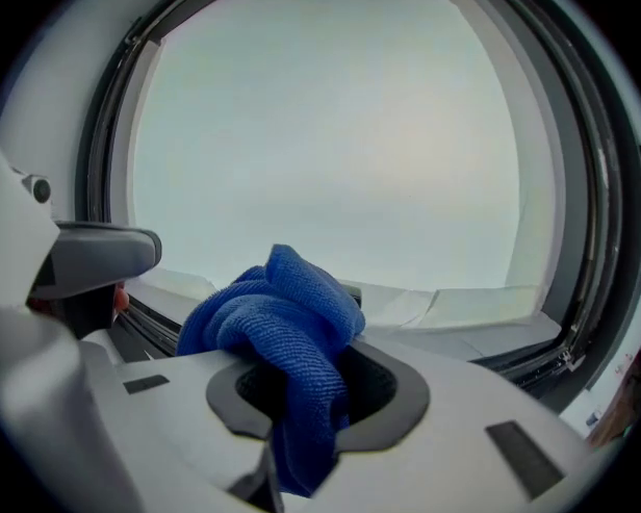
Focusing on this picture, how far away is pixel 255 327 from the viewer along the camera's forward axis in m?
0.066

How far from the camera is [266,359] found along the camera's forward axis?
6.4 cm

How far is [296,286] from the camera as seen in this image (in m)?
0.080

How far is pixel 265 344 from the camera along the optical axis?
0.064 m

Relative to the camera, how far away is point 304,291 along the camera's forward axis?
0.080 m
